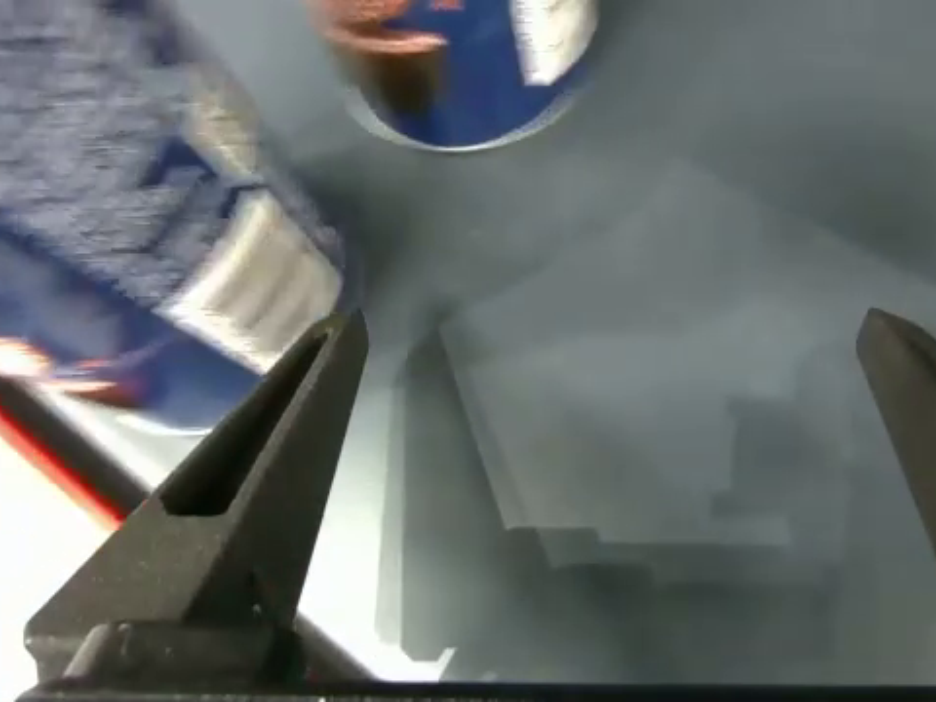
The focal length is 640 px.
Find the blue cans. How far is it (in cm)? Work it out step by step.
Position in the image: (459, 78)
Edges: (346, 76), (578, 76)
Size in the image = 578 − 346 = 232 px
Real size ≈ 5.6 cm
Depth = focal length × real size ÷ size in the image = 640 × 5.6 ÷ 232 = 15.4 cm
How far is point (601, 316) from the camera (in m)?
0.148
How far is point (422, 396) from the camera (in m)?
0.143
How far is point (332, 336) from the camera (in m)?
0.111
